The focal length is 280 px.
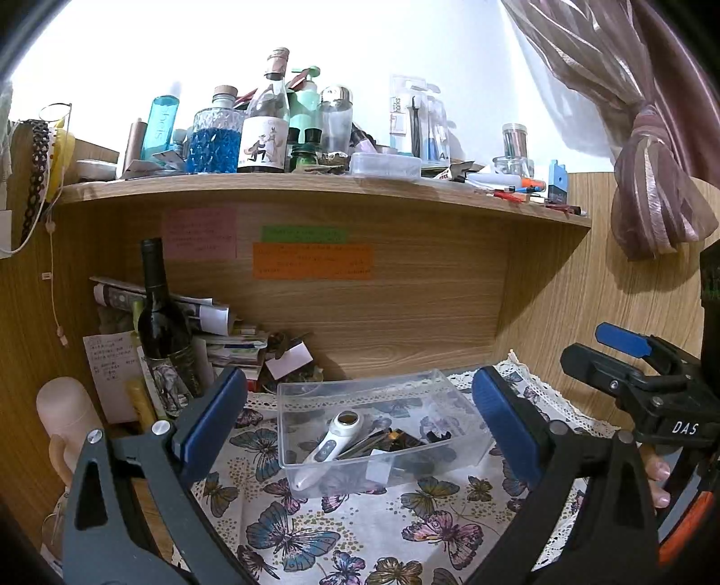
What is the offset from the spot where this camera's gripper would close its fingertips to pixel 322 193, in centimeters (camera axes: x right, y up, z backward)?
(-3.7, 12.9, -12.4)

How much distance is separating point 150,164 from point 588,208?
0.622 meters

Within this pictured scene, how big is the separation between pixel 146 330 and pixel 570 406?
652mm

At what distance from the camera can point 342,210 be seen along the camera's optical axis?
45.2cm

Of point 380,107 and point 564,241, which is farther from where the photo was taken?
point 380,107

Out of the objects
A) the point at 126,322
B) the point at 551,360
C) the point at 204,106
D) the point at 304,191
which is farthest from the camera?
the point at 551,360

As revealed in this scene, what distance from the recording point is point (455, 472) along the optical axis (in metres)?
0.295

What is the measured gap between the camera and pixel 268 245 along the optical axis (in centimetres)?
44.0

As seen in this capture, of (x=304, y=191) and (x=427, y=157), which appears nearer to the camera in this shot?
(x=304, y=191)

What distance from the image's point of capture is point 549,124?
1.361 feet

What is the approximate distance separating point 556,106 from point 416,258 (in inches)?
18.82

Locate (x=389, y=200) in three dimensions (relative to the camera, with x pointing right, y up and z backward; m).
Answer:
(0.032, 0.101, -0.298)

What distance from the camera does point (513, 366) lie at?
0.516 metres

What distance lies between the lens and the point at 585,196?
13.16 inches

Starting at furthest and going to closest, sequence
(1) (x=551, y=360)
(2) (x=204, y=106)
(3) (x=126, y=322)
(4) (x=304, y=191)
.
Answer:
1. (1) (x=551, y=360)
2. (2) (x=204, y=106)
3. (3) (x=126, y=322)
4. (4) (x=304, y=191)

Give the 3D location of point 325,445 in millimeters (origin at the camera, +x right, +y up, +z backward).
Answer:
(-46, -202, -319)

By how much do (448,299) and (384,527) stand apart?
435 millimetres

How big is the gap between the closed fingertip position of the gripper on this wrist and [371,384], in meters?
0.317

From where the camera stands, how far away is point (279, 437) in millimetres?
264

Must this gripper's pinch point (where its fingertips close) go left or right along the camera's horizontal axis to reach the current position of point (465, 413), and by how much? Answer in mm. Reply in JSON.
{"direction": "right", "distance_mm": 150}

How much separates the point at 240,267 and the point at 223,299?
6.5 centimetres

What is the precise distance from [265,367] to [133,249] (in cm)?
32.8

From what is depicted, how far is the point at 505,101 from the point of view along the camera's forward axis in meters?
0.475

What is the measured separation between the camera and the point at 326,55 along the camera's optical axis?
0.381 m

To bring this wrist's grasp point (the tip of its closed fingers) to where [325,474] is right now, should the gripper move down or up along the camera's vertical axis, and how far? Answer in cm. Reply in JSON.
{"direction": "down", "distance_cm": 15.6}

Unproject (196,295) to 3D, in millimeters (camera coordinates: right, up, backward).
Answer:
(-287, -9, -425)

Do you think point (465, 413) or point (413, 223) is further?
point (413, 223)
